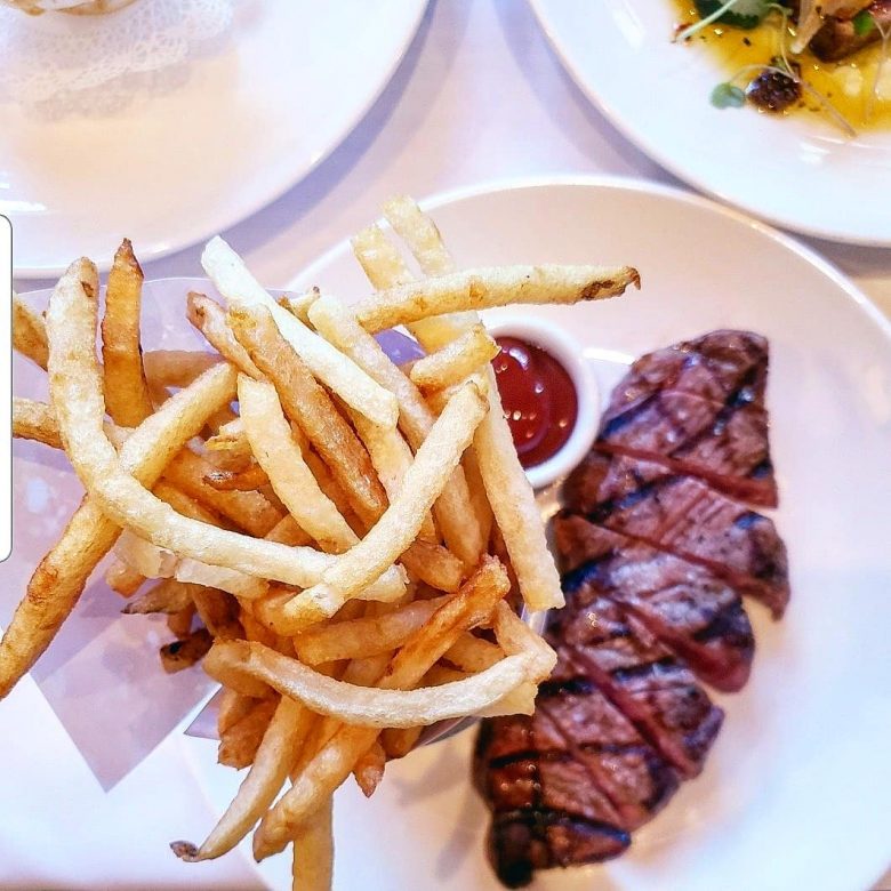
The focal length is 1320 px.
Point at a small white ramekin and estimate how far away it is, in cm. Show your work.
Location: (579, 379)
Edges: (536, 318), (577, 464)
Apparent size = √((577 - 536)² + (464 - 318)²) = 152 px
Physical size ≈ 5.0 cm
Distance = focal length · physical size / apparent size = 1320 · 5.0 / 152 = 43.4 cm
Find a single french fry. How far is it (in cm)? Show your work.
Location: (491, 291)
Edges: (311, 312), (635, 273)
Apparent size = √((635 - 311)² + (312 - 273)²) = 326 px
Physical size ≈ 8.5 cm
Distance = focal length · physical size / apparent size = 1320 · 8.5 / 326 = 34.4 cm
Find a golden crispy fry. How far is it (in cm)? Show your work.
Location: (494, 425)
Edges: (408, 199), (548, 607)
Apparent size = √((548 - 408)² + (607 - 199)²) = 431 px
Physical size ≈ 11.4 cm
Distance = focal length · physical size / apparent size = 1320 · 11.4 / 431 = 34.9 cm
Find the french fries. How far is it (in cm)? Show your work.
Location: (303, 513)
Edges: (217, 239), (326, 884)
Apparent size = √((326 - 217)² + (884 - 239)²) = 654 px
Physical size ≈ 17.1 cm
Distance = focal length · physical size / apparent size = 1320 · 17.1 / 654 = 34.5 cm
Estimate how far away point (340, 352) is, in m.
0.34
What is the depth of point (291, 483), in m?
0.33
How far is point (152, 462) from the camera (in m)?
0.34
